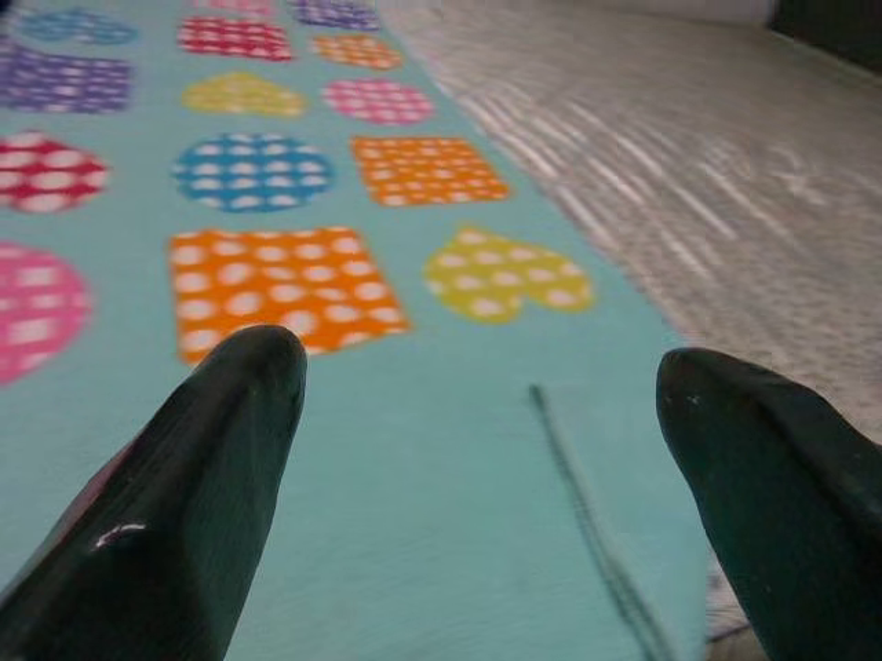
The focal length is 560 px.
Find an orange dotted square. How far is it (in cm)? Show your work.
Pixel: (313, 282)
Edge pixels: (177, 298), (386, 282)
Size in pixels = √((386 - 177)² + (298 - 282)²) = 210 px
Real size ≈ 13.6 cm
Distance = focal length × real size / size in pixels = 560 × 13.6 / 210 = 36.3 cm
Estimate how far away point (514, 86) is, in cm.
80.5
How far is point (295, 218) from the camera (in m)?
0.441
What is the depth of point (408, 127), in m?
0.621
